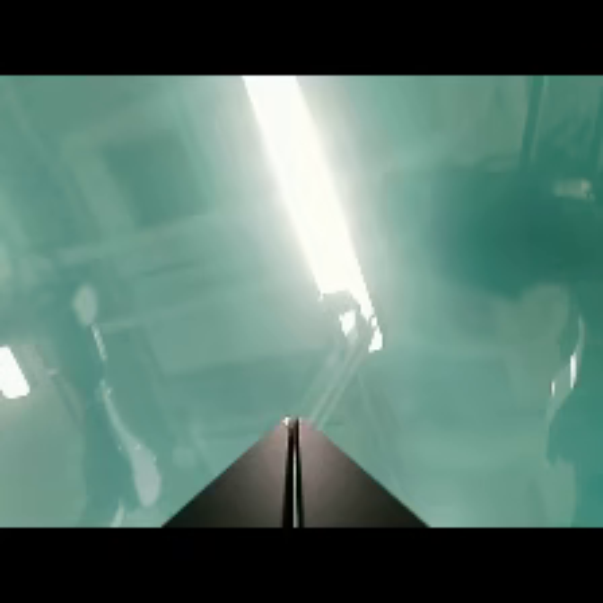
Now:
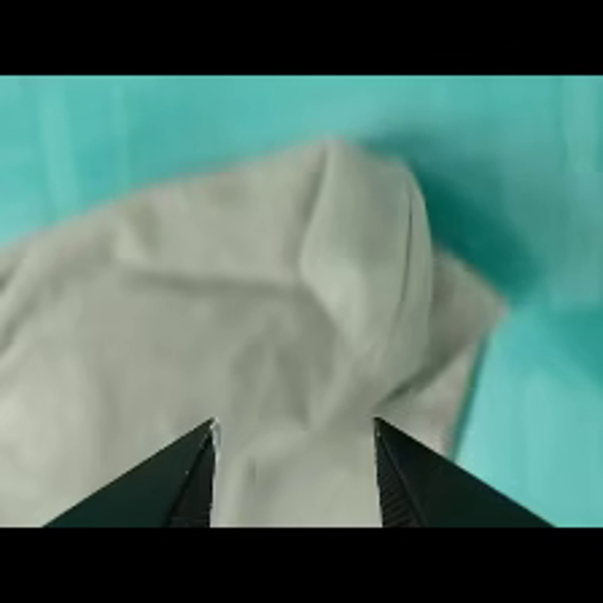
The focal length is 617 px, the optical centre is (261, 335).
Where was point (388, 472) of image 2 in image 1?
on the gripper
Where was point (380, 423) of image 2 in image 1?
on the gripper
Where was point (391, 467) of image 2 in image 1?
on the gripper
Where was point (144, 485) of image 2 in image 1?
on the gripper
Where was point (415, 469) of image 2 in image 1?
on the gripper
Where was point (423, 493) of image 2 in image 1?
on the gripper
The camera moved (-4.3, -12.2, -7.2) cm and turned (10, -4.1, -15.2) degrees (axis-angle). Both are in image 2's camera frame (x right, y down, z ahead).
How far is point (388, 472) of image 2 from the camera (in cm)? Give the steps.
Match in image 1: it moves with the camera, so can't triangulate
Estimated depth ≈ 14.5 cm
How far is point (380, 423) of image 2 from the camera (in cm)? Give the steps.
Match in image 1: it moves with the camera, so can't triangulate
Estimated depth ≈ 16.3 cm
